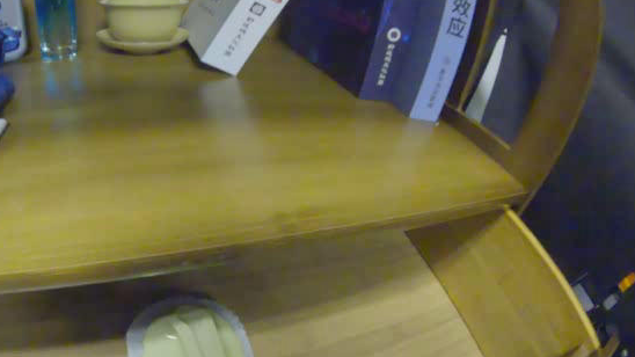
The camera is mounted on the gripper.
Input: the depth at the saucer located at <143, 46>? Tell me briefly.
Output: The saucer located at <143, 46> lies at roughly 0.301 m from the camera.
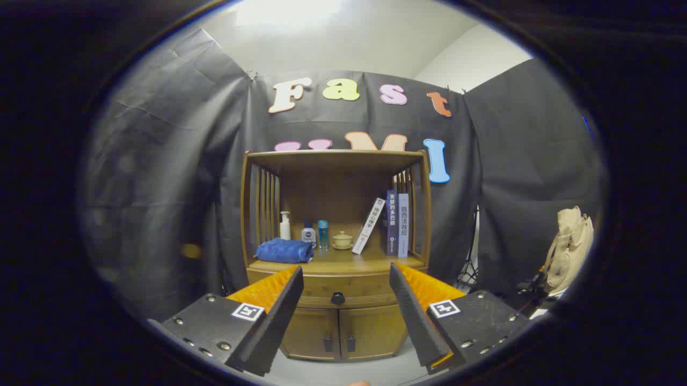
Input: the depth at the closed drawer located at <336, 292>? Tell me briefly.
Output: The closed drawer located at <336, 292> lies at roughly 0.427 m from the camera.
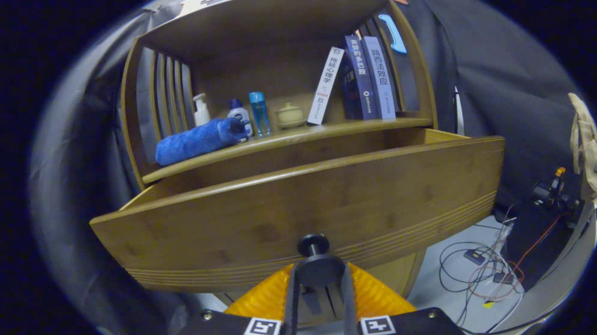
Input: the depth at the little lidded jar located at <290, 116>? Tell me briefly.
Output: The little lidded jar located at <290, 116> lies at roughly 0.523 m from the camera.
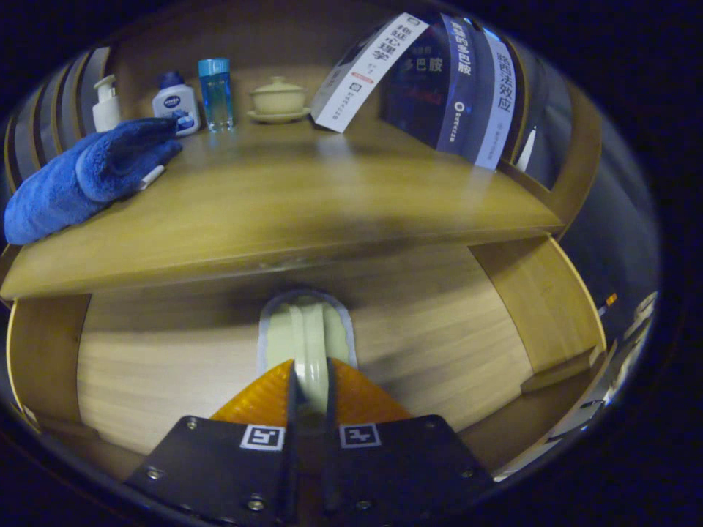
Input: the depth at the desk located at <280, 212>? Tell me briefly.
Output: The desk located at <280, 212> lies at roughly 0.115 m from the camera.
